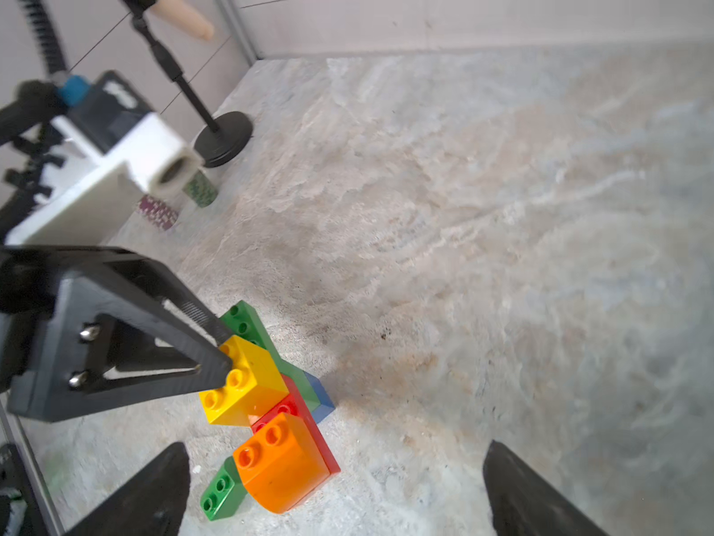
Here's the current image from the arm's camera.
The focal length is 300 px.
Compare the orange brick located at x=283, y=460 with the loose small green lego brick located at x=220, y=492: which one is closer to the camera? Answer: the orange brick
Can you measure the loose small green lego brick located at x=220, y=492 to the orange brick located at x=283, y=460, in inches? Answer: about 5.8 inches
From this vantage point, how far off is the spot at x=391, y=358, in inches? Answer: about 10.9 inches
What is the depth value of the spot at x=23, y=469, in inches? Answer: about 12.8 inches
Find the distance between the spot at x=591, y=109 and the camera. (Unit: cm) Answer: about 35.1 centimetres
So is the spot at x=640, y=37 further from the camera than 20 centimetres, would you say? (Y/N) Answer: Y
